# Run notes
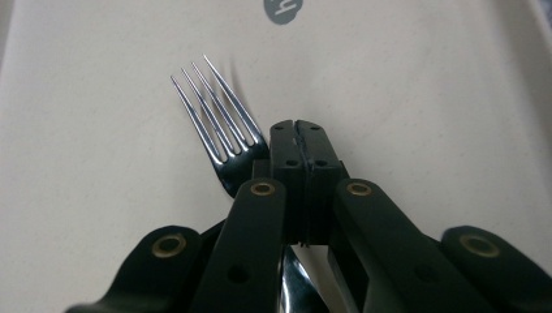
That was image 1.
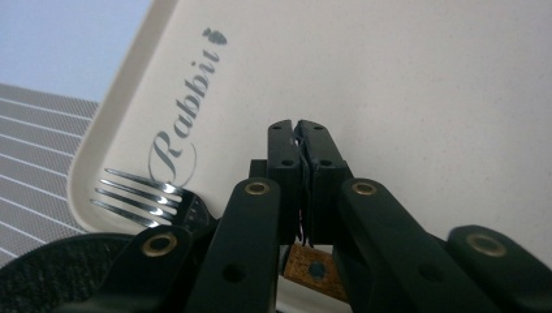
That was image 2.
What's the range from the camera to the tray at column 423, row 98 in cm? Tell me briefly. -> It's 12.8 centimetres away.
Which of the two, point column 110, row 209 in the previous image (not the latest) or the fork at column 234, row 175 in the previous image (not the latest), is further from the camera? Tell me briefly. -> Point column 110, row 209 in the previous image (not the latest) is further.
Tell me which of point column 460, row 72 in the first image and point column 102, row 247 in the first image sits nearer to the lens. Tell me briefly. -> It's point column 460, row 72 in the first image.
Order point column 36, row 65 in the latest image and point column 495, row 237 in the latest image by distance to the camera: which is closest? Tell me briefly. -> The nearer one is point column 495, row 237 in the latest image.
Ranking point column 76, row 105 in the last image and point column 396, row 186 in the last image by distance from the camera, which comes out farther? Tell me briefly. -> It's point column 76, row 105 in the last image.
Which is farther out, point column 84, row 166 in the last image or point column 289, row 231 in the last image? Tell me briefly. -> It would be point column 84, row 166 in the last image.
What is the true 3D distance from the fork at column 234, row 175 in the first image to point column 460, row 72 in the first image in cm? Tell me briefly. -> They're about 9.2 centimetres apart.
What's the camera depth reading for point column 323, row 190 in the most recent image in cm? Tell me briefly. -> About 8.3 centimetres.
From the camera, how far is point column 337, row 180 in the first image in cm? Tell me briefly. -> The depth is 8.2 centimetres.
